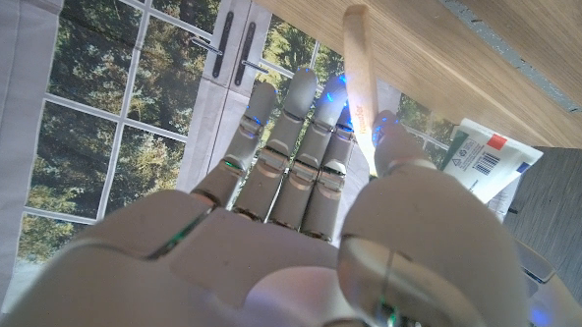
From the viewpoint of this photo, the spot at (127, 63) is 17.3 in away.
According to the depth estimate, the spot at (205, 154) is 19.3 in from the camera.
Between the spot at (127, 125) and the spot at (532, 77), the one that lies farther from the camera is the spot at (127, 125).
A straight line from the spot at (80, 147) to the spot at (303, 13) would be 19.2 in long.
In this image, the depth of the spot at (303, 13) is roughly 17.4 in.
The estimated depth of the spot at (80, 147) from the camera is 17.3 in.
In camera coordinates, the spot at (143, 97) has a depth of 17.8 in.
